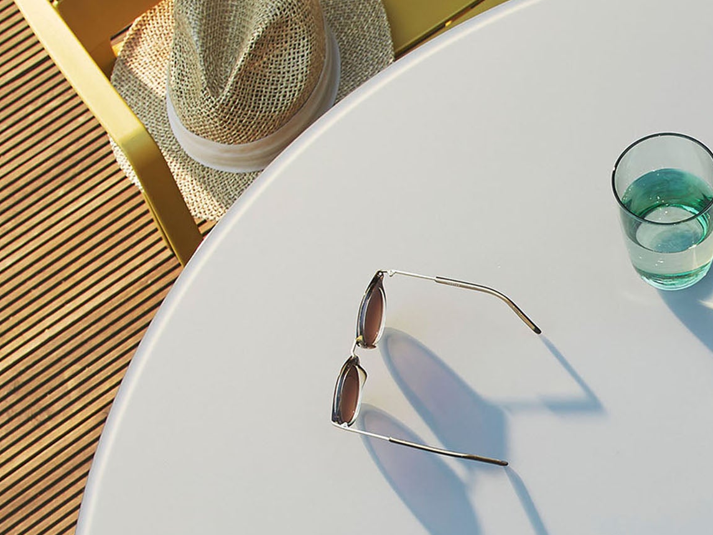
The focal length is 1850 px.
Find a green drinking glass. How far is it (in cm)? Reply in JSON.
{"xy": [669, 207], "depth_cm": 142.4}
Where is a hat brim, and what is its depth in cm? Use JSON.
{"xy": [153, 66], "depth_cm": 186.0}
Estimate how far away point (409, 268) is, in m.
1.449
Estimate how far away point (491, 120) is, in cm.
147.3
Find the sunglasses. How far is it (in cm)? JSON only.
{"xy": [369, 342], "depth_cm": 142.2}
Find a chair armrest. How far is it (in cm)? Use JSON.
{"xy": [103, 106], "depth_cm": 164.3}
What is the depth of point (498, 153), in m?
1.461
